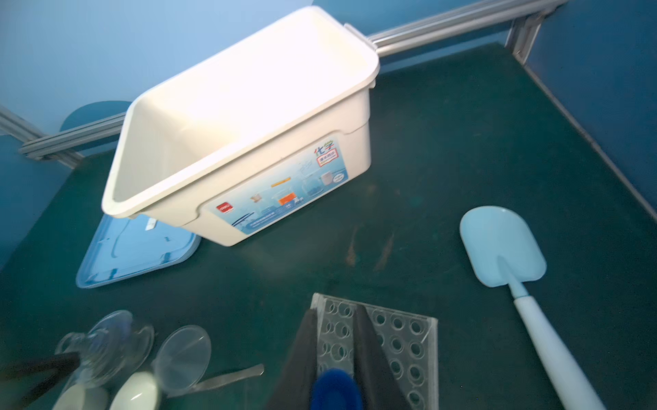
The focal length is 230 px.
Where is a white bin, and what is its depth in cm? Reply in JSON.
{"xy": [272, 146], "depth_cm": 25.2}
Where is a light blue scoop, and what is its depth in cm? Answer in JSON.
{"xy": [505, 255], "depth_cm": 26.4}
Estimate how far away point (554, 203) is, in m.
0.287
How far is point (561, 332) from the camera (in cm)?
22.5
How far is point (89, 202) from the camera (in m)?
0.553
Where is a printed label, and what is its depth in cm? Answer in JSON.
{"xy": [311, 173], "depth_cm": 31.5}
